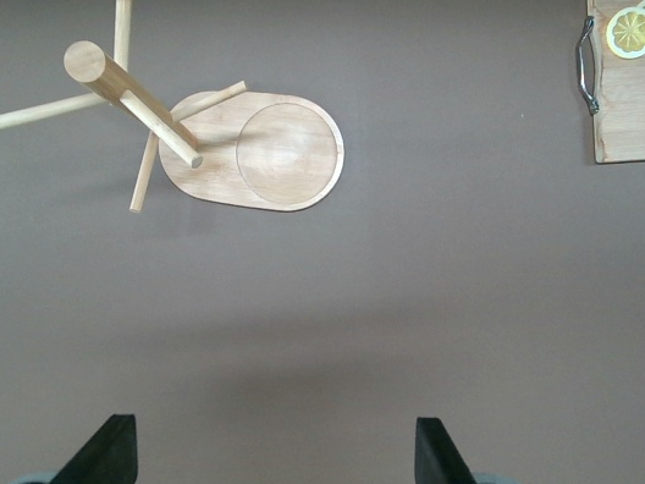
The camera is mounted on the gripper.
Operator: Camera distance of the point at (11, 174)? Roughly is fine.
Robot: around 55 centimeters
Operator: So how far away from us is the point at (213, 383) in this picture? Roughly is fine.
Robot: around 58 centimeters
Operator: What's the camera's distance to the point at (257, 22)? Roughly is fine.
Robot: around 56 centimeters
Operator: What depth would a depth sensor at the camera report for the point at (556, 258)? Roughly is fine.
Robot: around 60 centimeters
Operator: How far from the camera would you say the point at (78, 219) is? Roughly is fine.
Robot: around 56 centimeters
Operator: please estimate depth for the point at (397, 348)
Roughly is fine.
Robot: around 59 centimeters
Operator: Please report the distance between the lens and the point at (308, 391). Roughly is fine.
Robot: around 58 centimeters
